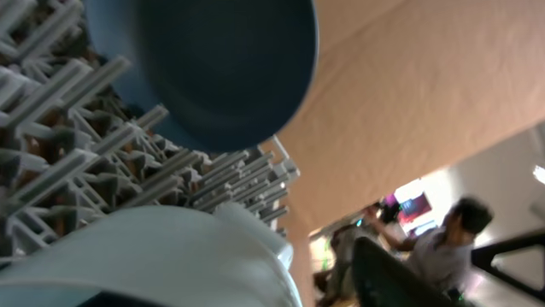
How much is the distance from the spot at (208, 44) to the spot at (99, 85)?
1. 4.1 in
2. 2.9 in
1
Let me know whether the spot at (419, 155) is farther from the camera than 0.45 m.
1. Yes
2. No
1
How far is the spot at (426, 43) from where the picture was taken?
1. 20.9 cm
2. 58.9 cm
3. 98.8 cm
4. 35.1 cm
2
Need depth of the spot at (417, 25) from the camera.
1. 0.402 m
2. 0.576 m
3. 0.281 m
2
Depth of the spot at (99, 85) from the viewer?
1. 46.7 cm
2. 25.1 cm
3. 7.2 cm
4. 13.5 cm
2
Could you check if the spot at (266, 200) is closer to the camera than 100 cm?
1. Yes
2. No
1
